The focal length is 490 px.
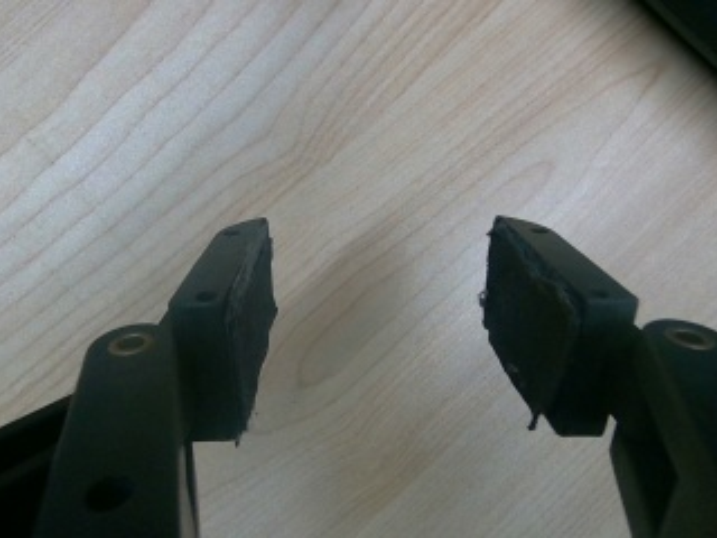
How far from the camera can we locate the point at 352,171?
153mm

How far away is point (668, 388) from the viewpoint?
6.4 centimetres

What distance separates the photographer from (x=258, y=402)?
0.151 metres

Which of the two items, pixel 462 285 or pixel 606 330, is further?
pixel 462 285

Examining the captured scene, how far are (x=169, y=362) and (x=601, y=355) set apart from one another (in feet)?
0.217

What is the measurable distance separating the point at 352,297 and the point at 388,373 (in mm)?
27

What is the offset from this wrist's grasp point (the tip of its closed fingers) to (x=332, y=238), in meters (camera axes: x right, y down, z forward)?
(-0.011, -0.005, 0.045)

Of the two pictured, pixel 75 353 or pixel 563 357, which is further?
pixel 75 353

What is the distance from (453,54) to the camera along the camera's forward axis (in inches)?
6.09

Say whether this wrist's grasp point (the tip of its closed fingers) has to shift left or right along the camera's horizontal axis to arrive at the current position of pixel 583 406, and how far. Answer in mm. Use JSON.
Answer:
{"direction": "right", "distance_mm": 35}

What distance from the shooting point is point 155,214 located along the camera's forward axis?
0.148 metres

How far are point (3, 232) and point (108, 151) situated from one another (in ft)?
0.132

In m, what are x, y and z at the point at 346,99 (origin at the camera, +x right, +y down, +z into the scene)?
(-0.004, -0.053, 0.152)

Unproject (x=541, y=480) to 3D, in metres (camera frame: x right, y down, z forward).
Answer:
(0.059, 0.069, 0.158)

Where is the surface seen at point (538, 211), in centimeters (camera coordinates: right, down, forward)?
(5.8, -1.8, 15.7)

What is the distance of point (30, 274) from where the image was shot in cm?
14.6

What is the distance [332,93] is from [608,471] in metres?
0.151

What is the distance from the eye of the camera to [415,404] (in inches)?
6.09

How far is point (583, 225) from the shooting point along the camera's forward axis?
158mm

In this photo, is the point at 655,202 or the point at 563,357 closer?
the point at 563,357

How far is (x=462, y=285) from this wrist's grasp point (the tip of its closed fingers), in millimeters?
57

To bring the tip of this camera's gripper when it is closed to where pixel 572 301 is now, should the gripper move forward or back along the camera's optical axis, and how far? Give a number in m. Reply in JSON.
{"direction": "back", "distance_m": 0.030}

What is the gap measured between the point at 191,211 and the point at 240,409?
0.281 feet

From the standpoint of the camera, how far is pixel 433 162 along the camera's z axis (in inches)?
6.08

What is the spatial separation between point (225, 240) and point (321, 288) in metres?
0.057
